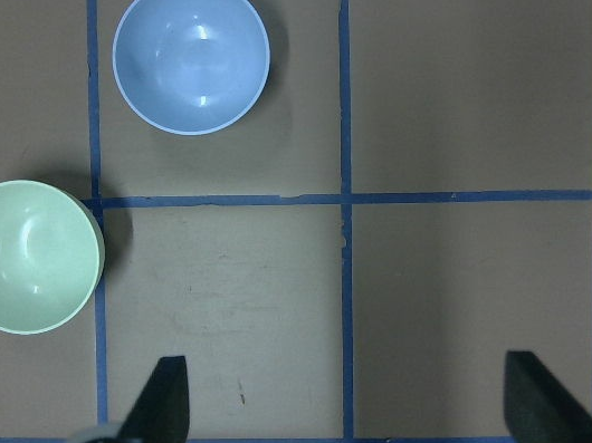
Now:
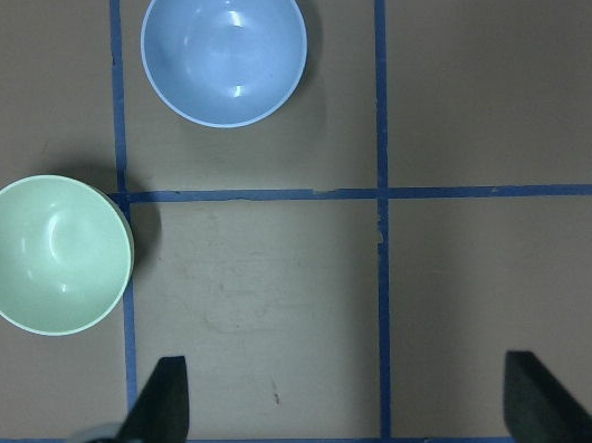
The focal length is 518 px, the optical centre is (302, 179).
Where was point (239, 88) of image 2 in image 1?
[205, 98]
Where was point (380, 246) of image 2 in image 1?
[343, 250]
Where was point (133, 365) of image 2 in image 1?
[104, 364]
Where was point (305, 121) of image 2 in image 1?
[271, 129]
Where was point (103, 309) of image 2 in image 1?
[73, 309]
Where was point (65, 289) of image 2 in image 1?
[37, 290]
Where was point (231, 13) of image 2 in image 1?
[200, 28]
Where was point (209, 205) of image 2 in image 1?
[179, 210]
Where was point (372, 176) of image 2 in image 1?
[336, 183]
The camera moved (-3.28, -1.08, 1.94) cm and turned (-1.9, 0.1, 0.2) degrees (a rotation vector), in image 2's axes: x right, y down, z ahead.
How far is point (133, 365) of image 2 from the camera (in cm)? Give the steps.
Same point in image 1: (104, 364)
Lens distortion: small
Corrected for the turn = (104, 364) rotated by (1.9, -0.1, -0.2) degrees = (106, 346)
Disparity in x = 106 - 133 = -27 px
Pixels from centre = 106 - 302 = -196 px
Depth = (focal length × move right - pixels from centre × move ahead) / disparity = (518 × (-3.28) - (-196) × 1.94) / (-27) = (-1699.04 - (-380.24)) / (-27) = -1318.8 / (-27) = 48.8 cm
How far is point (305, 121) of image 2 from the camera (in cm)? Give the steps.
Same point in image 1: (271, 129)
Lens distortion: small
Corrected for the turn = (271, 129) rotated by (1.9, -0.1, -0.2) degrees = (270, 112)
Disparity in x = 270 - 305 = -35 px
Pixels from centre = 270 - 302 = -32 px
Depth = (focal length × move right - pixels from centre × move ahead) / disparity = (518 × (-3.28) - (-32) × 1.94) / (-35) = (-1699.04 - (-62.08)) / (-35) = -1636.96 / (-35) = 46.8 cm
